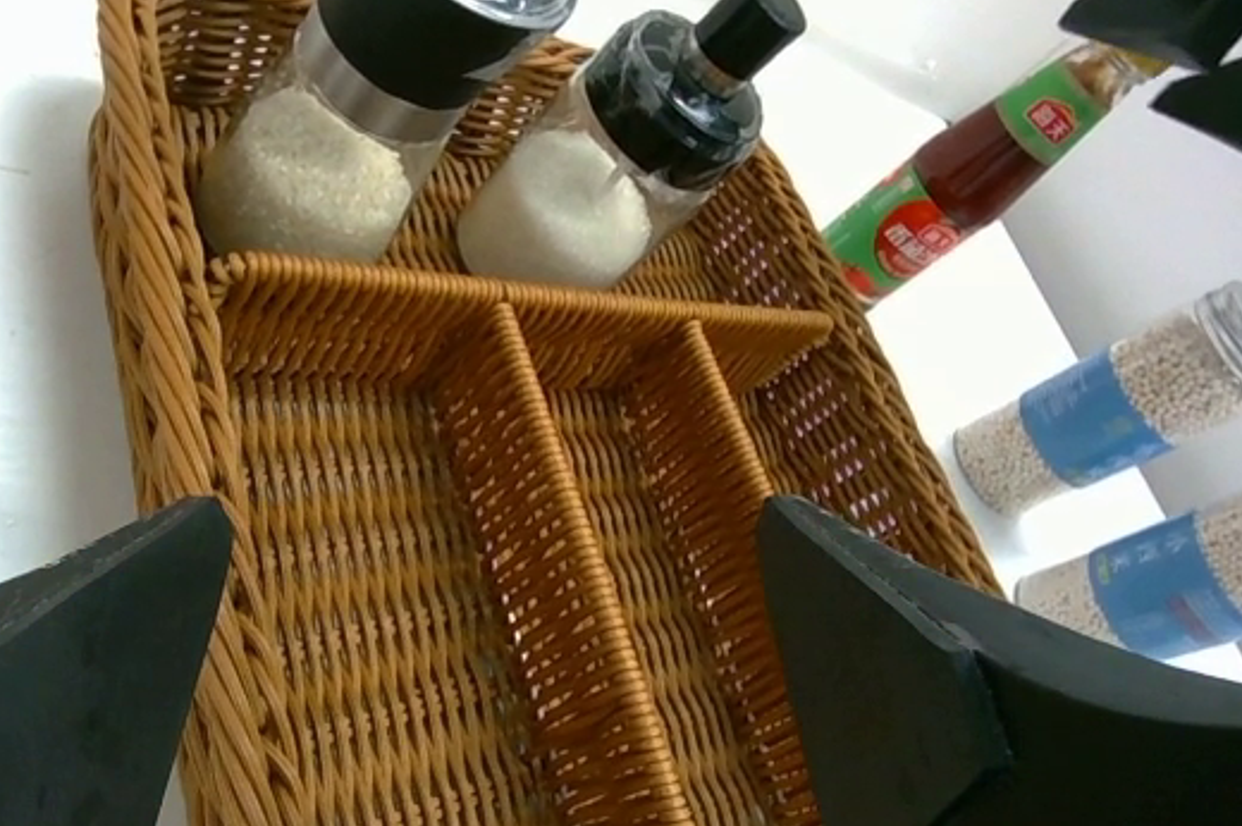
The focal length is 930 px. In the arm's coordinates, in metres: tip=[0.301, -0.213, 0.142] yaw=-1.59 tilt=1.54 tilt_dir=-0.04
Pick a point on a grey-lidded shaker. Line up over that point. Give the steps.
Grey-lidded shaker: pixel (388, 48)
Where the gripper would land: (233, 734)
Gap right in the picture ~ -0.025 m (measured in the arm's xy plane; from this camera angle, the point appears right of the landing spot)
Gap up in the picture ~ 0.133 m
Picture right, in the arm's axes = (cos(yaw), sin(yaw)) = (cos(-1.59), sin(-1.59)) = (-0.019, -1.000)
Picture up, in the arm's axes = (-sin(yaw), cos(yaw)) = (1.000, -0.019)
Move = gap right * picture right + gap up * picture up = -0.025 * (-0.019, -1.000) + 0.133 * (1.000, -0.019) = (0.133, 0.022) m
Target = tip + move = (0.301, -0.213) + (0.133, 0.022) = (0.434, -0.191) m
Distance to move = sqrt(0.133**2 + 0.022**2) = 0.135 m
Already lined up (within 0.02 m)? 0.135 >= 0.02, so no
